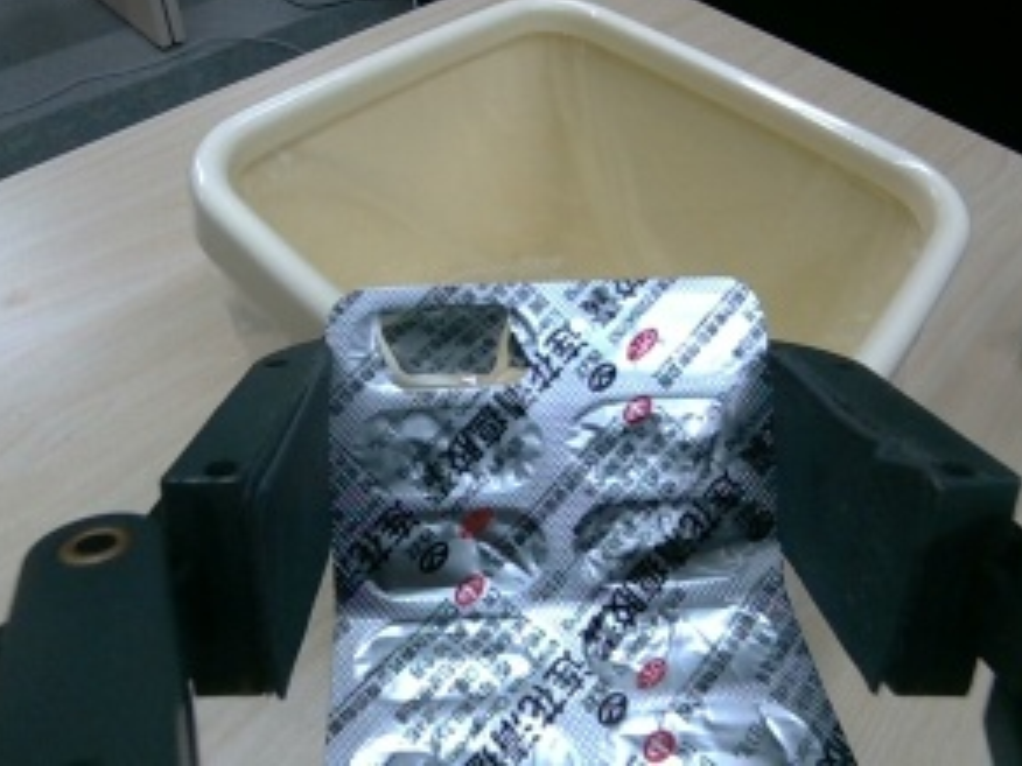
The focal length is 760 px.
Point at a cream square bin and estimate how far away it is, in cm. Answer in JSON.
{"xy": [537, 145], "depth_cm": 28.1}
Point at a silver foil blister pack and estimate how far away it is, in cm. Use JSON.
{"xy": [568, 624], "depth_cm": 9.0}
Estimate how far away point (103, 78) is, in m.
1.598
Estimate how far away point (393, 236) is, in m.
0.258
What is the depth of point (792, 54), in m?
0.529
